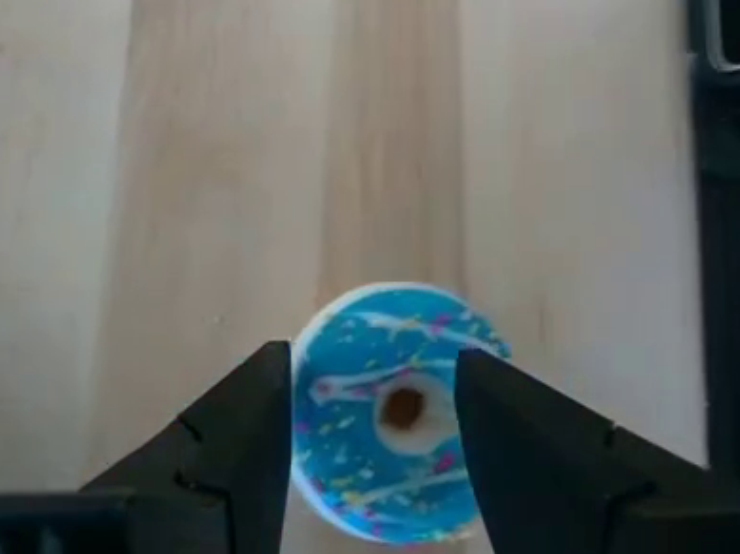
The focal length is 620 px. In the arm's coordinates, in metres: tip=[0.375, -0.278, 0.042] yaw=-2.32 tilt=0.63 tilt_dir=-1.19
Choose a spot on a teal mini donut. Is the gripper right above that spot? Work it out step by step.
Teal mini donut: at (392, 415)
Where the gripper would land: (383, 371)
Offset right in the image ≈ 0.001 m
Offset up in the image ≈ -0.007 m
Image right, in the arm's axes = (cos(yaw), sin(yaw)) = (cos(-2.32), sin(-2.32)) = (-0.681, -0.732)
Image up, in the arm's axes = (-sin(yaw), cos(yaw)) = (0.732, -0.681)
Move = offset right × image right + offset up × image up = 0.001 × (-0.681, -0.732) + (-0.007) × (0.732, -0.681) = (-0.006, 0.004) m
Target = tip + move = (0.375, -0.278) + (-0.006, 0.004) = (0.369, -0.274) m
Distance to move = √((-0.006)² + 0.004²) = 0.007 m
Lined up (within 0.02 m)? 0.007 < 0.02, so yes
